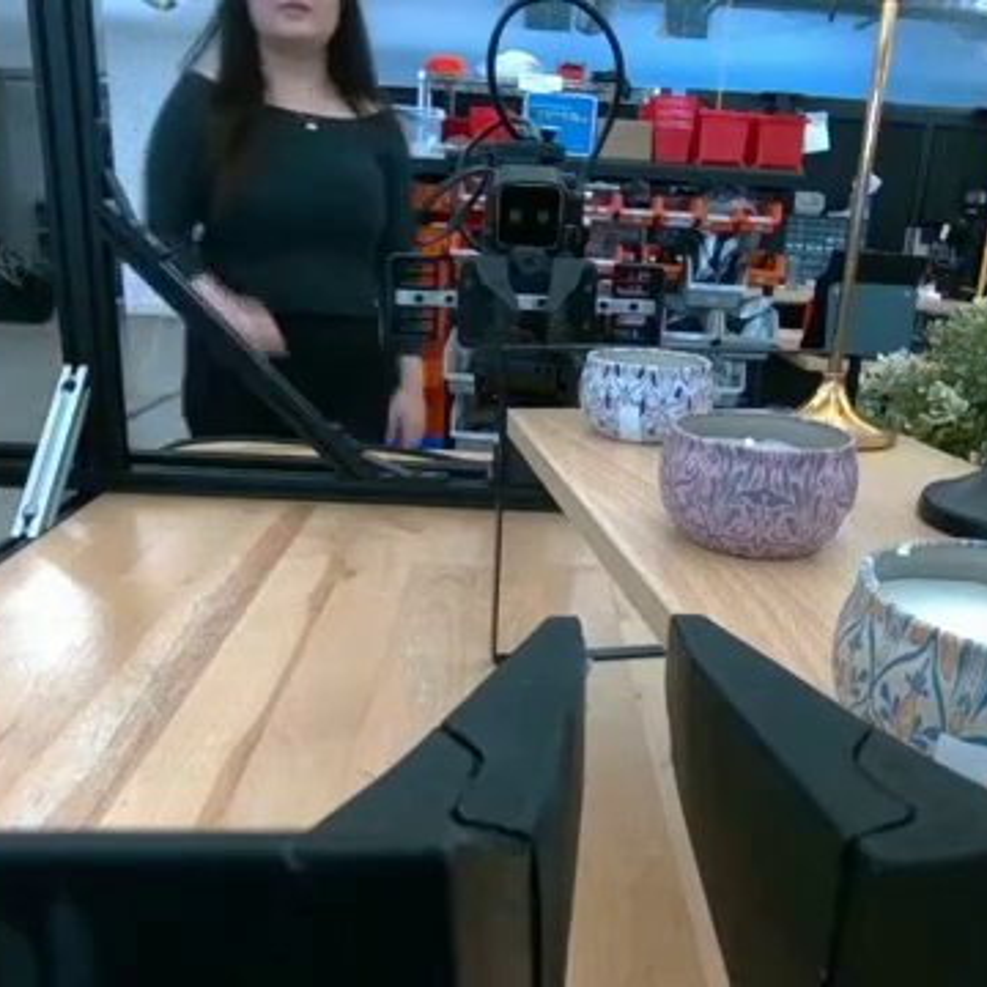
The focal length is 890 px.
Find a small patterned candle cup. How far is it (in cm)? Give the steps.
Pixel: (760, 470)
Edges: (662, 485), (856, 485)
Size in the image = 856 - 662 = 194 px
Actual size ≈ 6.0 cm
Distance = focal length × actual size / size in the image = 890 × 6.0 / 194 = 27.5 cm
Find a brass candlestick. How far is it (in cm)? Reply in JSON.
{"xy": [875, 437], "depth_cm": 42.6}
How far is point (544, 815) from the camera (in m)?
0.061
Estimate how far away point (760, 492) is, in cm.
26.9
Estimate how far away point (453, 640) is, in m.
0.532
